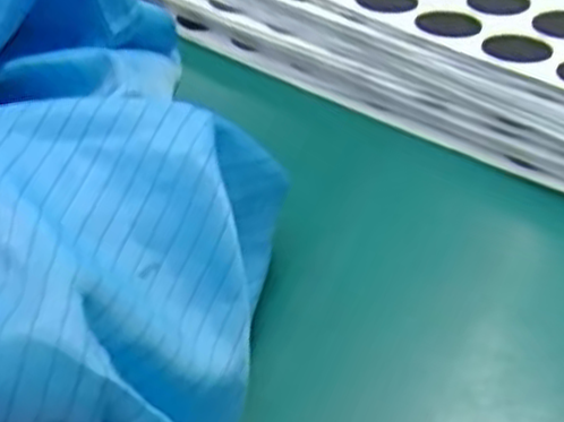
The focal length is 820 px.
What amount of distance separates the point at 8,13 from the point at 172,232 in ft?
0.290

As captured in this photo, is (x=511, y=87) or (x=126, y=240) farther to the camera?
(x=511, y=87)

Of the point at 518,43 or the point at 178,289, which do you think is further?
the point at 518,43

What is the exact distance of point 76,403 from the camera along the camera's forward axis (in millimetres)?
157

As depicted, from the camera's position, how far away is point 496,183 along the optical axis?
0.338 metres

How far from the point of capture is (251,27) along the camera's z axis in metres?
0.415

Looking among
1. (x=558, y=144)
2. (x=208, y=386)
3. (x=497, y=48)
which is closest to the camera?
(x=208, y=386)

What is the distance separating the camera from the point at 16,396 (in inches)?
6.12

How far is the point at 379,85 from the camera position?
371mm

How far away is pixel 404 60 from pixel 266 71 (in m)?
0.073

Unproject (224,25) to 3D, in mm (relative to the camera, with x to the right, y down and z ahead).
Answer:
(-28, -92, 424)

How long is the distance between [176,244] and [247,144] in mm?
54

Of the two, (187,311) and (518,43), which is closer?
(187,311)

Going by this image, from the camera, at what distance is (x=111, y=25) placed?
272mm

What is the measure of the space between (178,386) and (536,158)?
196mm

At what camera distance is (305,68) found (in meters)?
0.394

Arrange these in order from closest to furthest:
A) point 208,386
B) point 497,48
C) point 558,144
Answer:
point 208,386
point 558,144
point 497,48

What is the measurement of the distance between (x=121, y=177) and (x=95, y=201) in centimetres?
1.1

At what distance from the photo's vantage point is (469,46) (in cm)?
36.0

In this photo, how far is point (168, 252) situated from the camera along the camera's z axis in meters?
0.211

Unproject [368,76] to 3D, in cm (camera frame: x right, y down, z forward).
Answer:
(3.9, -6.0, 37.4)

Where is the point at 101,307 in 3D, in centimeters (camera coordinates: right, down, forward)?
(-3.8, 2.1, 17.6)

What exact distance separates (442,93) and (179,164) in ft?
0.548
